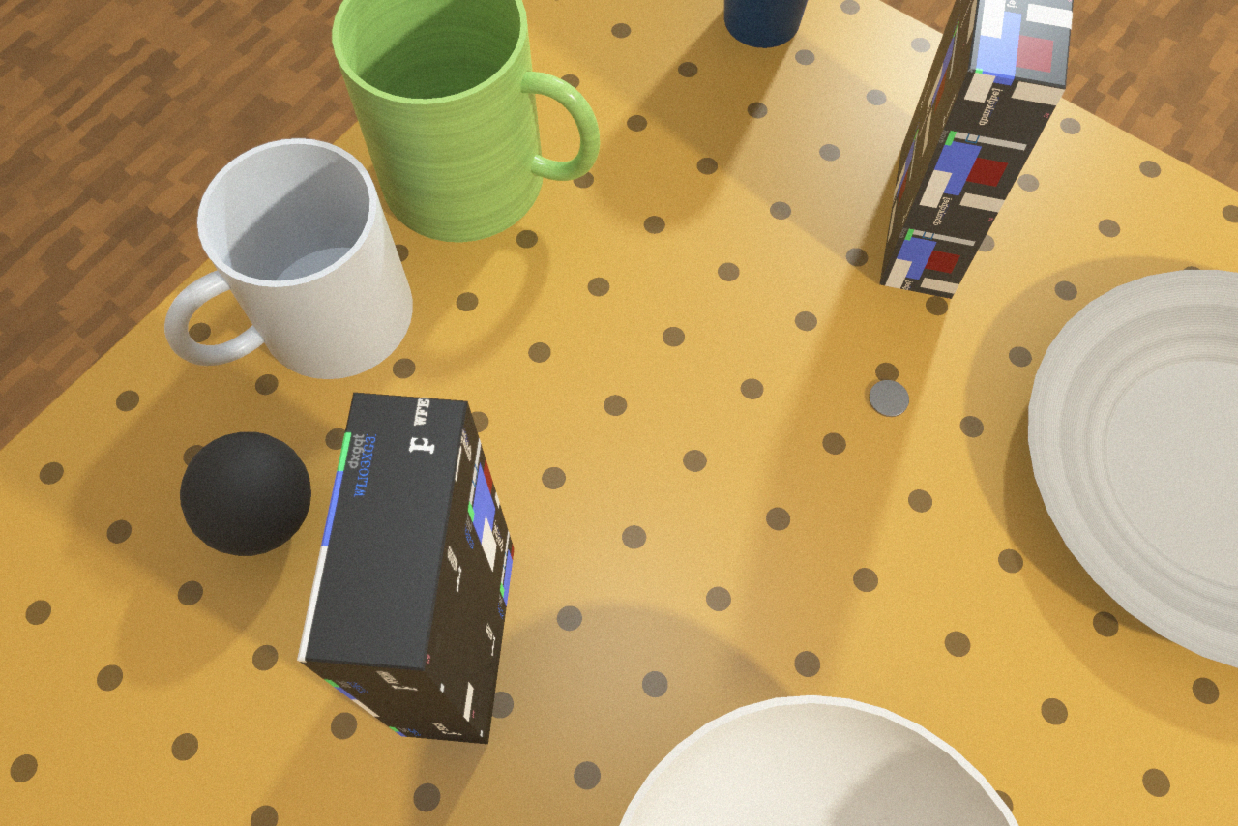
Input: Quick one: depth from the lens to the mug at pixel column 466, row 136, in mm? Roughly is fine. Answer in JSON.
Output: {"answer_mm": 505}
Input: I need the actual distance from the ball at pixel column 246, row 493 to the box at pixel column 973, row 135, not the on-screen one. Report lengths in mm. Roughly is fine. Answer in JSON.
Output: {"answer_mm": 345}
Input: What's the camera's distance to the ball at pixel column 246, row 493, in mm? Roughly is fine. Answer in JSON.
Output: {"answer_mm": 465}
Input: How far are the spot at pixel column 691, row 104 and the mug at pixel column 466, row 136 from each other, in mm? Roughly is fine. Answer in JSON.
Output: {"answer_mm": 167}
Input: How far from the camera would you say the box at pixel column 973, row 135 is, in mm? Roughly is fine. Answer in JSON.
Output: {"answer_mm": 453}
